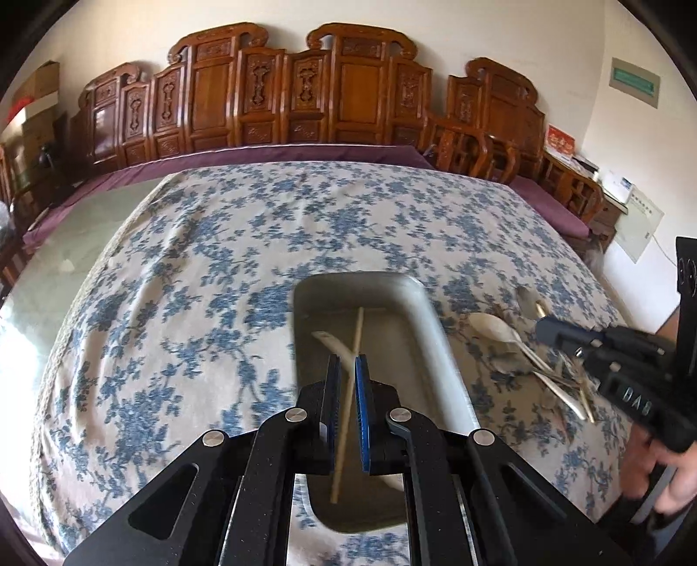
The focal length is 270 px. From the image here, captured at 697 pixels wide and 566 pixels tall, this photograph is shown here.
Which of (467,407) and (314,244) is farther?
(314,244)

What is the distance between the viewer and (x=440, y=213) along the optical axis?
18.54 inches

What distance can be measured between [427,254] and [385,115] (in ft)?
3.428

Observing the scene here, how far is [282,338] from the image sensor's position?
0.257 m

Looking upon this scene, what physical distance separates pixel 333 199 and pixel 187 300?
303mm

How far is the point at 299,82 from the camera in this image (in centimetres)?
92.0

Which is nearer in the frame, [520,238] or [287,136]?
[520,238]

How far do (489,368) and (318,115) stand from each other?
122.8cm

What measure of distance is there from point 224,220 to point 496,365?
1.427ft

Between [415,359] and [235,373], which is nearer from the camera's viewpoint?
[235,373]

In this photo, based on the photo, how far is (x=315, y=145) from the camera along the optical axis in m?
1.051

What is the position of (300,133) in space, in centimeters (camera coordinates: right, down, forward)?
(-22.2, -75.7, 106.5)

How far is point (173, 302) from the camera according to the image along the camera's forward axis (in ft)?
0.881

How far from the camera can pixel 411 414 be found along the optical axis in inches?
3.11

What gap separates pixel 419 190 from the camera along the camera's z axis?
0.532 m

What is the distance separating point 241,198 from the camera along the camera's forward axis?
1.454 feet

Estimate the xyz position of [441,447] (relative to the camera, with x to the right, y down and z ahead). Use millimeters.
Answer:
(26, 42, 63)
